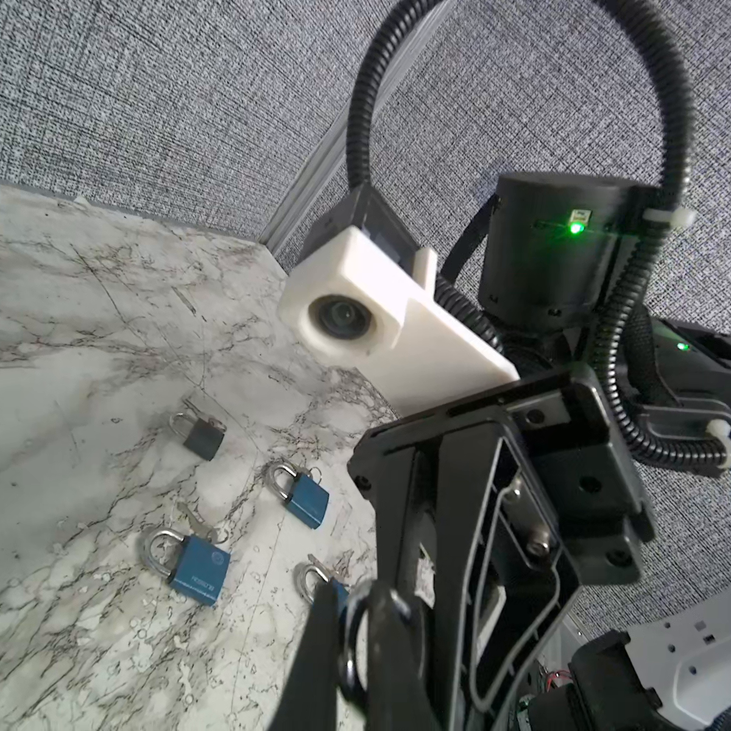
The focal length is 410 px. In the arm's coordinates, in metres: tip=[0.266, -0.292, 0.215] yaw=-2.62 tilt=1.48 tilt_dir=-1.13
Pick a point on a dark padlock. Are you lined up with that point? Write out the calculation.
Dark padlock: pixel (204, 432)
Spot straight below the gripper: (346, 611)
Error right in the image: about 0.003 m
Error up in the image: about 0.240 m
Image right, in the arm's axes = (cos(yaw), sin(yaw)) = (cos(-2.62), sin(-2.62)) = (-0.867, -0.498)
Image up, in the arm's axes = (-sin(yaw), cos(yaw)) = (0.498, -0.867)
Move = error right * image right + error up * image up = 0.003 * (-0.867, -0.498) + 0.240 * (0.498, -0.867) = (0.117, -0.210) m
New position = tip + move = (0.266, -0.292) + (0.117, -0.210) = (0.383, -0.502) m
Length of the move = sqrt(0.117^2 + (-0.210)^2) = 0.240 m
Lined up (within 0.02 m)? 0.240 >= 0.02, so no
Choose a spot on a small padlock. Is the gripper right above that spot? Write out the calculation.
Small padlock: pixel (196, 574)
Spot straight below the gripper: (346, 611)
Error right in the image: about 0.033 m (measured parallel to the ground, though from here the point appears left of the landing spot)
Error up in the image: about 0.119 m
Image right, in the arm's axes = (cos(yaw), sin(yaw)) = (cos(-2.62), sin(-2.62)) = (-0.867, -0.498)
Image up, in the arm's axes = (-sin(yaw), cos(yaw)) = (0.498, -0.867)
Move = error right * image right + error up * image up = 0.033 * (-0.867, -0.498) + 0.119 * (0.498, -0.867) = (0.031, -0.120) m
New position = tip + move = (0.266, -0.292) + (0.031, -0.120) = (0.297, -0.412) m
Length of the move = sqrt(0.031^2 + (-0.120)^2) = 0.124 m
Lined up (within 0.02 m)? 0.124 >= 0.02, so no
